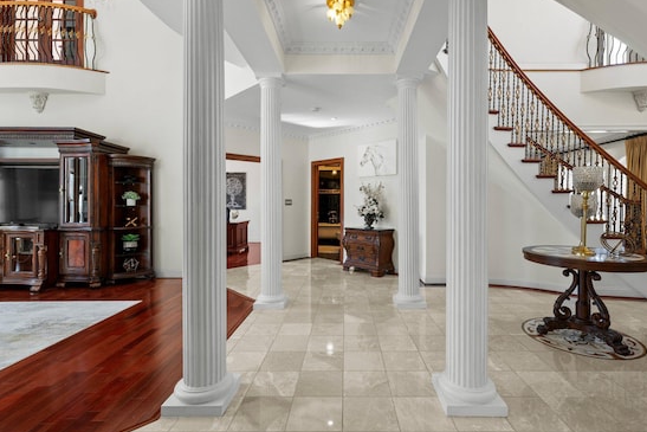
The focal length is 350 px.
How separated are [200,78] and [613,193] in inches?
186

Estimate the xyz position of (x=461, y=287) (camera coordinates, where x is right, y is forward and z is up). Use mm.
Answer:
(839, 2141, -429)

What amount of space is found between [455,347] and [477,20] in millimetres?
1973

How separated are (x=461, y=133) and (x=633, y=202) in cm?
361

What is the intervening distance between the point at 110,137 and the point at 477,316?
19.8ft

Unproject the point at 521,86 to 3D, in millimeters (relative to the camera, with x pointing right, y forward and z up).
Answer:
(2886, 5105, 1886)

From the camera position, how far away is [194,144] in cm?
208

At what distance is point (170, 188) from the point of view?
5.83m

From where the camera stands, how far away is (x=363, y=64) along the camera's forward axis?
4.22 metres

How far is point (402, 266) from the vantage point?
4268 millimetres

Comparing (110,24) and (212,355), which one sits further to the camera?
(110,24)

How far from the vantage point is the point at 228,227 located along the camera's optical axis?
27.3 feet

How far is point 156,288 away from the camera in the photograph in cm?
517

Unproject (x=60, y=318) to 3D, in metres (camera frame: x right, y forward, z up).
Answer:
(-2.85, 3.82, -1.11)

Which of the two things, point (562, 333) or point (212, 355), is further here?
point (562, 333)

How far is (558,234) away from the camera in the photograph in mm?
4882

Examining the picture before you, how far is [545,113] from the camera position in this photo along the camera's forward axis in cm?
525

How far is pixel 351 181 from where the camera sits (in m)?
7.07

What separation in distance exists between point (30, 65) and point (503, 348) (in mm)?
7170

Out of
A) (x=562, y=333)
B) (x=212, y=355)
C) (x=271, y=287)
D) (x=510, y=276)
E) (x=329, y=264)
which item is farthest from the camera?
(x=329, y=264)

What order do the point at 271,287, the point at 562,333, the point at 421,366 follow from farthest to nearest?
1. the point at 271,287
2. the point at 562,333
3. the point at 421,366

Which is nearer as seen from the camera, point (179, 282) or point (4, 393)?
point (4, 393)

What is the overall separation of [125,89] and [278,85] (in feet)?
10.2
